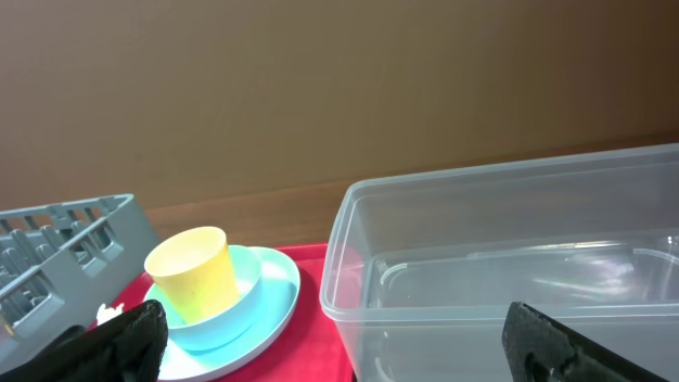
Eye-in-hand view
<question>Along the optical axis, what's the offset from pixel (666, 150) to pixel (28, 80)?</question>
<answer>28.9 centimeters</answer>
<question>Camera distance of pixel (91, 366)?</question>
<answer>6.6 centimeters</answer>
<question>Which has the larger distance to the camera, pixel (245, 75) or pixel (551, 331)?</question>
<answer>pixel (245, 75)</answer>
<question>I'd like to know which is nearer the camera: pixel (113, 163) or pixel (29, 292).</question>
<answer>pixel (29, 292)</answer>
